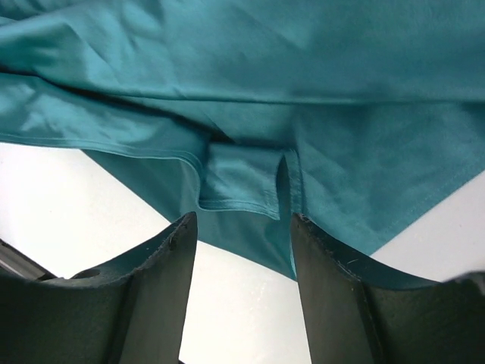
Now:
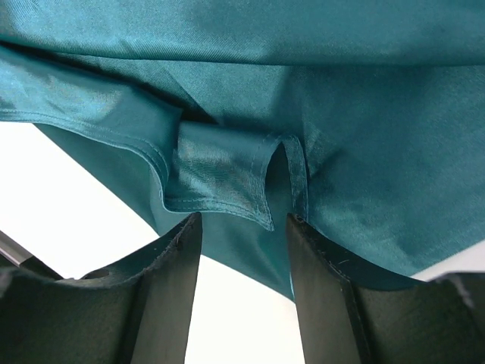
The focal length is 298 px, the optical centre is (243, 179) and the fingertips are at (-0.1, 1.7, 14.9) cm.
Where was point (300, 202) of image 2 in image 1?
[296, 198]
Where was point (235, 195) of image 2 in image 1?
[250, 195]
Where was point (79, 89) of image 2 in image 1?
[128, 120]
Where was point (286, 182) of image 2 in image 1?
[286, 184]
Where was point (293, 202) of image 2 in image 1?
[291, 199]
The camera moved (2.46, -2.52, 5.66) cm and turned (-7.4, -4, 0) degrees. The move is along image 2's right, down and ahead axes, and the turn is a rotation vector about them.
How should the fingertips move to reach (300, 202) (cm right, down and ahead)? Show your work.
Same point in image 1: (296, 198)
Lens distortion: small
Corrected for the turn = (296, 198) rotated by (7.4, 4, 0) degrees = (318, 159)
Disparity in y = 159 - 202 = -43 px
Pixels from centre = 159 - 179 = -20 px
Depth = (focal length * move down - pixels from centre * move ahead) / disparity = (298 * (-2.52) - (-20) * 5.66) / (-43) = (-750.96 - (-113.2)) / (-43) = -637.76 / (-43) = 14.8 cm
Right of the camera = (x - centre x) * depth / focal length = (300 - 243) * 14.8 / 298 = 2.8 cm
Down from the camera = (y - centre y) * depth / focal length = (202 - 179) * 14.8 / 298 = 1.1 cm
From the fingertips = (right, down, depth) - fingertips = (2.8, 1.1, 14.8) - (-0.1, 1.7, 14.9) = (2.9, -0.6, -0.1) cm
If I closed now, would that point be between the fingertips? maybe
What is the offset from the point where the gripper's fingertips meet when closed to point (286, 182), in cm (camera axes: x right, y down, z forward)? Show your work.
Same point in image 1: (286, 184)
Lens distortion: small
Corrected for the turn = (286, 184) rotated by (7.4, 4, 0) degrees = (308, 145)
Disparity in y = 145 - 182 = -37 px
Pixels from centre = 145 - 179 = -34 px
Depth = (focal length * move down - pixels from centre * move ahead) / disparity = (298 * (-2.52) - (-34) * 5.66) / (-37) = (-750.96 - (-192.44)) / (-37) = -558.52 / (-37) = 15.1 cm
Right of the camera = (x - centre x) * depth / focal length = (286 - 243) * 15.1 / 298 = 2.2 cm
Down from the camera = (y - centre y) * depth / focal length = (182 - 179) * 15.1 / 298 = 0.2 cm
From the fingertips = (right, down, depth) - fingertips = (2.2, 0.2, 15.1) - (-0.1, 1.7, 14.9) = (2.3, -1.5, 0.2) cm
If I closed now, would that point be between the fingertips? maybe
